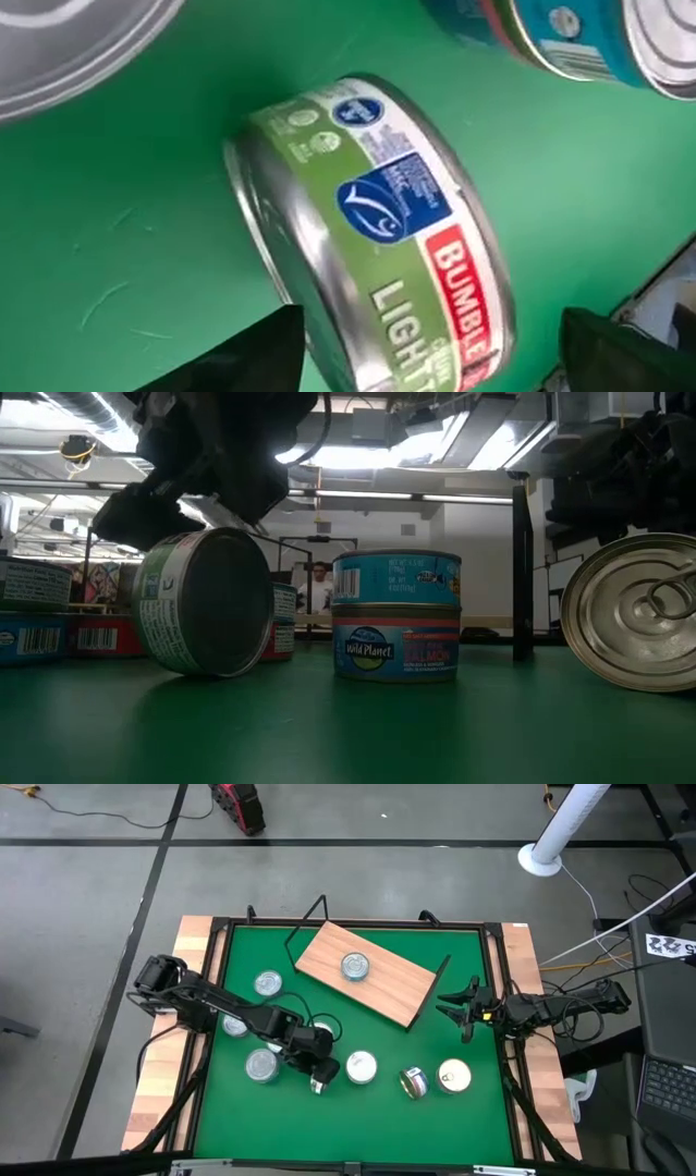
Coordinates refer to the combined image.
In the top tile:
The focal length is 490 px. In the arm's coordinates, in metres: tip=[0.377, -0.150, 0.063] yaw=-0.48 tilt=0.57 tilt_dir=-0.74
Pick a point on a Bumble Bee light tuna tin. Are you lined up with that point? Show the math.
Bumble Bee light tuna tin: at (377, 253)
Where the gripper would land: (418, 327)
Offset right in the image ~ -0.015 m
Offset up in the image ~ 0.026 m
Image right, in the arm's axes = (cos(yaw), sin(yaw)) = (cos(-0.48), sin(-0.48)) = (0.887, -0.462)
Image up, in the arm's axes = (-sin(yaw), cos(yaw)) = (0.462, 0.887)
Move = offset right * image right + offset up * image up = -0.015 * (0.887, -0.462) + 0.026 * (0.462, 0.887) = (-0.001, 0.030) m
Target = tip + move = (0.377, -0.150) + (-0.001, 0.030) = (0.376, -0.120) m
Distance to move = sqrt((-0.001)**2 + 0.030**2) = 0.030 m
Lined up (within 0.02 m)? 0.030 >= 0.02, so no
